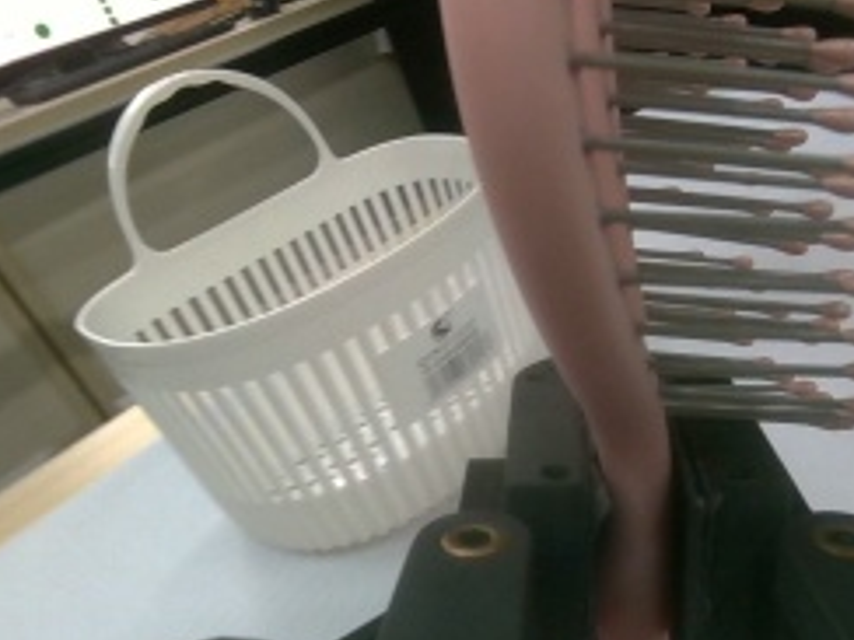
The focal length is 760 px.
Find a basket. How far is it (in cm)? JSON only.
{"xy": [313, 340], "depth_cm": 22.6}
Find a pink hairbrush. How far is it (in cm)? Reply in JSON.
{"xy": [621, 85], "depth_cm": 7.3}
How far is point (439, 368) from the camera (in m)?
0.255
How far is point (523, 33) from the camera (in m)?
0.060
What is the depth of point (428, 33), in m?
1.348
